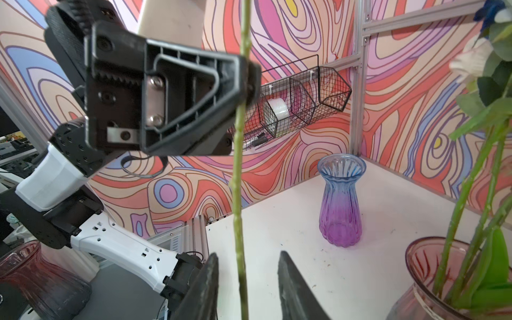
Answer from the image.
If we cropped this photo down to only its right half, would the purple vase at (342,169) still be in it?
Yes.
To push the purple vase off the nearer of the photo's left and right edges, which side of it do I poke, left or right?
Left.
